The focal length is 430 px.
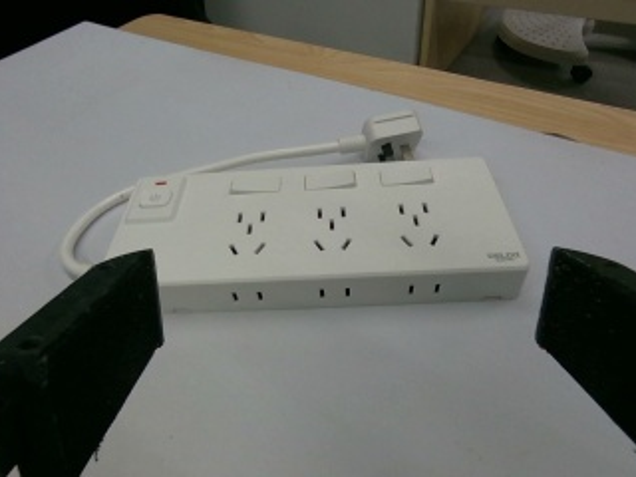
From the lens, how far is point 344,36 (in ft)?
4.800

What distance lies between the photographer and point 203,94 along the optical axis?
38.5 centimetres

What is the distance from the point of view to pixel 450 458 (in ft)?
0.557

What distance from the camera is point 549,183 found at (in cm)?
27.5

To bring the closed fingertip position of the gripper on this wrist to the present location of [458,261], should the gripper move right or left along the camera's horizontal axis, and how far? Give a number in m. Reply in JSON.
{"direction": "right", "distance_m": 0.060}

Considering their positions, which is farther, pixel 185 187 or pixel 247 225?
pixel 185 187

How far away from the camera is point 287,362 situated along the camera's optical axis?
20.2 cm

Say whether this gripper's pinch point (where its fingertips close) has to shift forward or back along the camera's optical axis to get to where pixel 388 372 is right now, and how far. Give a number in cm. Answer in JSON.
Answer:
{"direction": "forward", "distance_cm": 8.3}

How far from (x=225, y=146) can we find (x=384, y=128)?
124 mm

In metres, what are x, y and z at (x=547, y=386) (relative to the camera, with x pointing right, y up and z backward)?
(0.099, -0.064, -0.187)

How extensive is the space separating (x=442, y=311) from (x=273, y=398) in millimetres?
92

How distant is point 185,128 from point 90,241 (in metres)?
0.128

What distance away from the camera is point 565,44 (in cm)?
150.6

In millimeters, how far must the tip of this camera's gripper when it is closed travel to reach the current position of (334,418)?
100

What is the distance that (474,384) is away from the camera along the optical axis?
0.621ft

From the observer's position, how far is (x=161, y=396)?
0.639 ft

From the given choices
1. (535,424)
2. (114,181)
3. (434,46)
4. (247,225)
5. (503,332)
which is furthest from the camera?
(434,46)

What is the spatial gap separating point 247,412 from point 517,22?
6.176 feet

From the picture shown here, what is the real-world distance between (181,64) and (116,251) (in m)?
0.274

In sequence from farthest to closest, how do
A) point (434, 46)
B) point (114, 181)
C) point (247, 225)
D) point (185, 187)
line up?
point (434, 46), point (114, 181), point (185, 187), point (247, 225)

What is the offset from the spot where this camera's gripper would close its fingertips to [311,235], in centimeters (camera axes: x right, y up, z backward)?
(-1.1, 0.8, -11.2)

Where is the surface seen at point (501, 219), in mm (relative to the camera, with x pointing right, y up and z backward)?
(94, 10, -223)

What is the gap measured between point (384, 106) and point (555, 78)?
4.933ft

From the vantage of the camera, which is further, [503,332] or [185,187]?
[185,187]

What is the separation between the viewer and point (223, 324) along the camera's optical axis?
21.9cm

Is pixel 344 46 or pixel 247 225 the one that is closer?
pixel 247 225

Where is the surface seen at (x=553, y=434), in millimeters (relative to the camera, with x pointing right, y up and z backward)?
(94, -79, -174)
